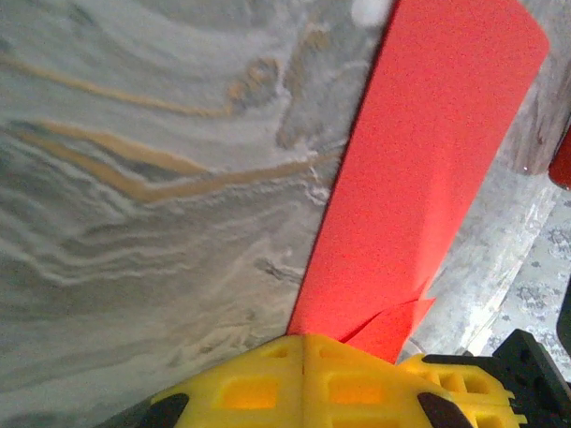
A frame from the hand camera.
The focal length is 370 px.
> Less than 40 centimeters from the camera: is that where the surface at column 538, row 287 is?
no
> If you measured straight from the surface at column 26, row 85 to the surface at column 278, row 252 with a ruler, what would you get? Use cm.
~4.9 centimeters
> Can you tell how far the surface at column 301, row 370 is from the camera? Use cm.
~7.0 centimeters
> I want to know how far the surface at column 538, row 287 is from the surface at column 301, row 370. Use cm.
~72.3 centimeters
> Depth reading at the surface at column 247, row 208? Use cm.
~6.1 centimeters
